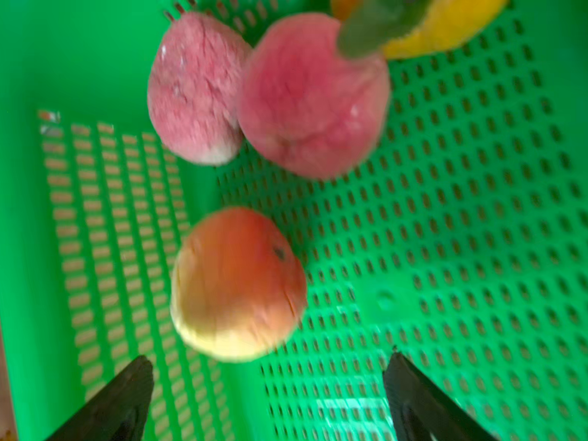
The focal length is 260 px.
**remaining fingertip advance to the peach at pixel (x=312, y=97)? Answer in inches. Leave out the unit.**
1.5

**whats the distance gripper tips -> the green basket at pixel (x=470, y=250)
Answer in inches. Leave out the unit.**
4.0

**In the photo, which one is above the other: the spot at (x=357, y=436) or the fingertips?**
the fingertips

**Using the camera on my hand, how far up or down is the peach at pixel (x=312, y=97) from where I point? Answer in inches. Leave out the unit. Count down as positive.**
-3.3

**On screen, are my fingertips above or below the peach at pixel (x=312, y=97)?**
below

